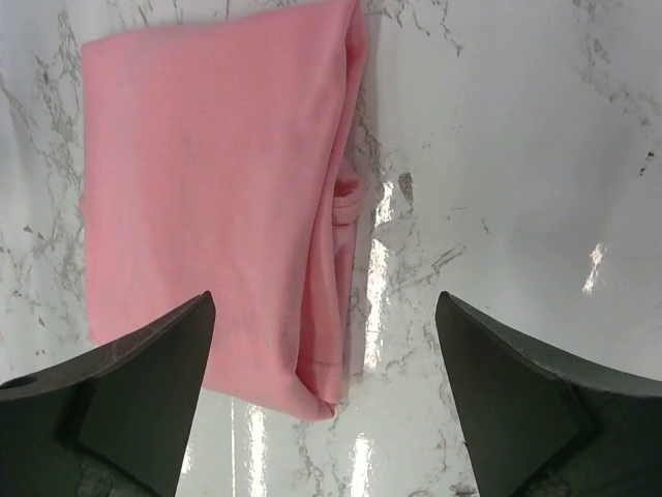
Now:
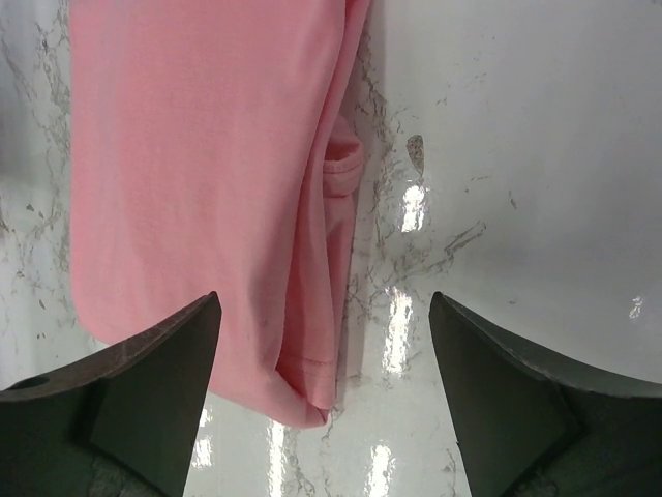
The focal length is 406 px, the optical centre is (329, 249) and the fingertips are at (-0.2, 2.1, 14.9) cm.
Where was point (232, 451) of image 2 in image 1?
[244, 447]
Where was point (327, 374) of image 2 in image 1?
[336, 373]
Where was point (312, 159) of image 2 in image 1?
[323, 196]
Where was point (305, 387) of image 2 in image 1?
[316, 386]
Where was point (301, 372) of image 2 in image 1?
[313, 373]
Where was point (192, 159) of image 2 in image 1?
[211, 193]
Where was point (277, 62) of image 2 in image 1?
[289, 114]
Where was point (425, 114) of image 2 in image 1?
[413, 156]
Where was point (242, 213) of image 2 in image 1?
[260, 240]
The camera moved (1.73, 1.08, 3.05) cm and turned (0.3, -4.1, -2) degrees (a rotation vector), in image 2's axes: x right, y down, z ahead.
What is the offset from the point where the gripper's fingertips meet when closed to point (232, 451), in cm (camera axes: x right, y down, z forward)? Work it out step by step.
Match in image 1: (244, 447)
Lens distortion: small
With the camera's turn undone = (244, 447) rotated by (-0.3, 4.1, 2) degrees = (267, 445)
Parallax in x = 267 − 232 = 35 px
Pixels from centre = 267 − 329 = -62 px
Depth = (focal length × move right − pixels from centre × move ahead) / parallax = (406 × 1.73 − (-62) × 3.05) / 35 = (702.38 − (-189.1)) / 35 = 891.48 / 35 = 25.5 cm
Right of the camera ≈ -6.2 cm
Down from the camera ≈ 12.8 cm
Offset = (right, down, depth) − fingertips = (-6.2, 12.8, 25.5) − (-0.2, 2.1, 14.9) = (-6.0, 10.7, 10.6) cm
Between the fingers? no
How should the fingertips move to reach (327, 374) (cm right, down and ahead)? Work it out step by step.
Match in image 1: (336, 373)
Lens distortion: small
With the camera's turn undone = (336, 373) rotated by (-0.3, 4.1, 2) degrees = (361, 376)
Parallax in x = 361 − 327 = 34 px
Pixels from centre = 361 − 329 = 32 px
Depth = (focal length × move right − pixels from centre × move ahead) / parallax = (406 × 1.73 − 32 × 3.05) / 34 = (702.38 − 97.6) / 34 = 604.78 / 34 = 17.8 cm
Right of the camera = (x − centre x) × depth / focal length = (327 − 329) × 17.8 / 406 = -0.1 cm
Down from the camera = (y − centre y) × depth / focal length = (374 − 249) × 17.8 / 406 = 5.5 cm
Offset = (right, down, depth) − fingertips = (-0.1, 5.5, 17.8) − (-0.2, 2.1, 14.9) = (0.1, 3.4, 2.9) cm
Between the fingers? no
